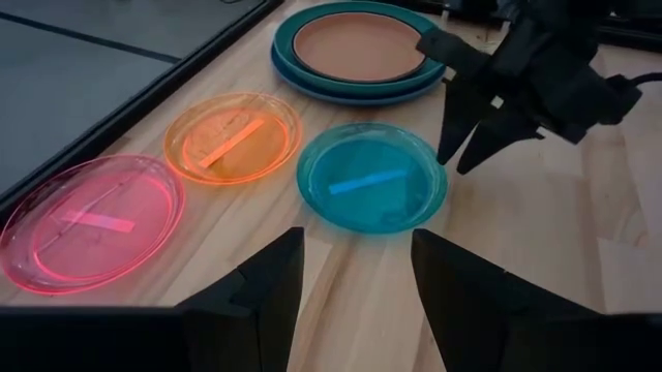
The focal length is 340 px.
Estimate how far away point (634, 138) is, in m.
0.41
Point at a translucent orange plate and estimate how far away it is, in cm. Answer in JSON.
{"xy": [233, 138], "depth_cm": 40.3}
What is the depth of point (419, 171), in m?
0.37
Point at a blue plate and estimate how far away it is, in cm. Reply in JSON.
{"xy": [370, 175], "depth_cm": 36.7}
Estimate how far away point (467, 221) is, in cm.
33.1
